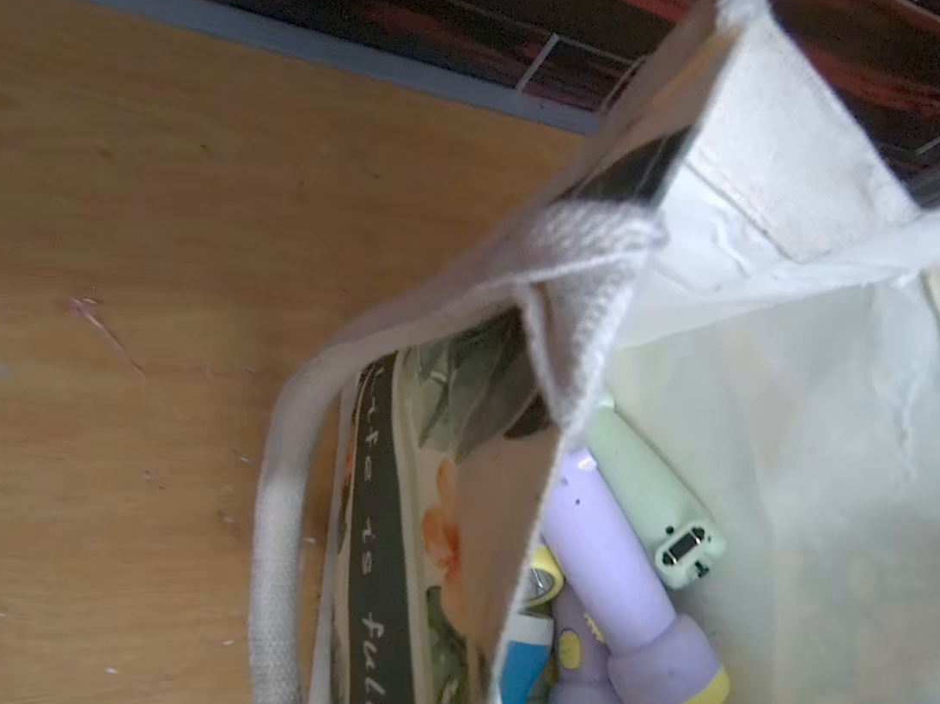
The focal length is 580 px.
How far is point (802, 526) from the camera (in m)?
0.234
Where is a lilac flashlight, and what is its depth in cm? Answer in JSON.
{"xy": [613, 578], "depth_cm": 24.2}
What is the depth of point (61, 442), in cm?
28.0
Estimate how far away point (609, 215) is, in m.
0.075
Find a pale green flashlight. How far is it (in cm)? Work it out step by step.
Location: (650, 490)
Opposite edges: (622, 509), (679, 476)
Apparent size = √((679 − 622)² + (509 − 476)²) = 66 px
Actual size ≈ 2.9 cm
Depth = focal length × actual size / apparent size = 580 × 2.9 / 66 = 25.5 cm
